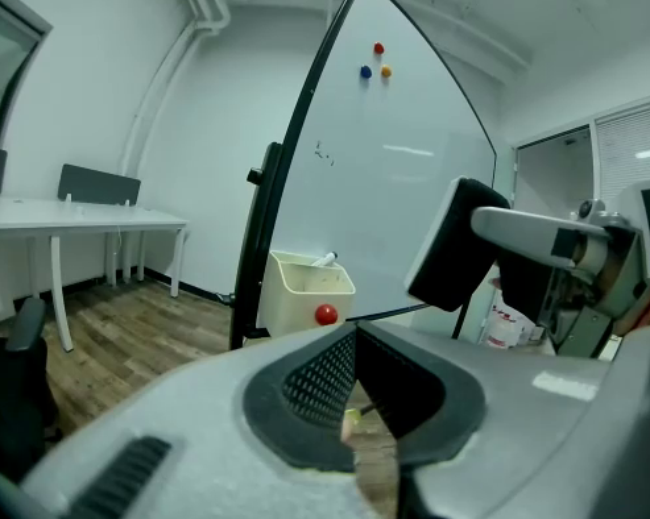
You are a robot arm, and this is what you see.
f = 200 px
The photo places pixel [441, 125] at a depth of 478 mm.
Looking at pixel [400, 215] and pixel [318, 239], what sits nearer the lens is pixel [318, 239].
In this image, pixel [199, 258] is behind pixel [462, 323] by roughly 804 mm.
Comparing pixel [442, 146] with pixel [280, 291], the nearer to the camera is pixel [280, 291].
